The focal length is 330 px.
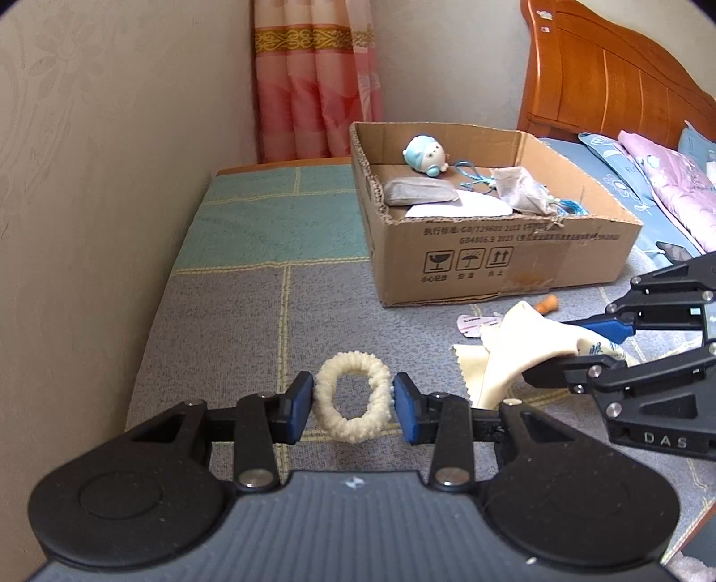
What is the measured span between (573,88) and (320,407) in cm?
135.4

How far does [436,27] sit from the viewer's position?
2.776 feet

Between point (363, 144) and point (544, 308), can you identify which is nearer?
point (544, 308)

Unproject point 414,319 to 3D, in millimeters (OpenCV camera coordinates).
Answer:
(44, 13, 239)

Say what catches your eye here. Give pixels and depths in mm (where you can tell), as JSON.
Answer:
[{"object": "wooden headboard", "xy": [604, 76]}, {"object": "cream knitted hair tie", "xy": [351, 399]}, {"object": "open cardboard box", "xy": [515, 251], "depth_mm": 218}, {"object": "blue-and-white plush toy", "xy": [425, 155], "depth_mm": 357}]

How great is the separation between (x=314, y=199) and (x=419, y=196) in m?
0.12

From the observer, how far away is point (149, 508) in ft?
0.14

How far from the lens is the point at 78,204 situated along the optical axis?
156 mm

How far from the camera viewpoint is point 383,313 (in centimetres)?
24.3

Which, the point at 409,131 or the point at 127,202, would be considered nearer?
the point at 127,202

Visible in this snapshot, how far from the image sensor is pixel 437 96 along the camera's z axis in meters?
1.04

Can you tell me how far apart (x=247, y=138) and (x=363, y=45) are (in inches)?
14.67

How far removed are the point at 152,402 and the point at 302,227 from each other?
0.21 metres

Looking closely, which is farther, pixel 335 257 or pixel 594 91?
pixel 594 91

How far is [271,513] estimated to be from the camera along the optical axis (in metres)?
0.05

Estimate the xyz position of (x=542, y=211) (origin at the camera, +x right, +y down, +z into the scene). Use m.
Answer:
(0.181, -0.086, 0.275)

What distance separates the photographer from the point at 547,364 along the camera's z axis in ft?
0.46

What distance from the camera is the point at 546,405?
0.613 feet
